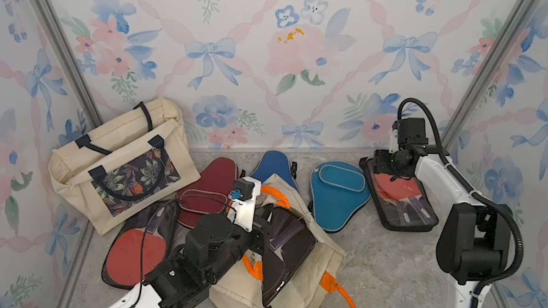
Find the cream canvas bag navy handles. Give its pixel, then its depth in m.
(111, 170), 0.957 m
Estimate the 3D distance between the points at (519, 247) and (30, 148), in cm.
100.3
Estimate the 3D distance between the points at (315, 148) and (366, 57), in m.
0.368
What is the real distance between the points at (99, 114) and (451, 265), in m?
1.067
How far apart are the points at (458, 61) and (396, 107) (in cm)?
20.9
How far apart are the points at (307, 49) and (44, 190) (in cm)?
80.0
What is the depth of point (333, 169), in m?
1.119
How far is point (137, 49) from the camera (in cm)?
96.9
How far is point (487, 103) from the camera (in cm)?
103.7
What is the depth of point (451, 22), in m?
0.918
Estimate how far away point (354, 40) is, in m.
0.956
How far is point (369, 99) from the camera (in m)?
1.106
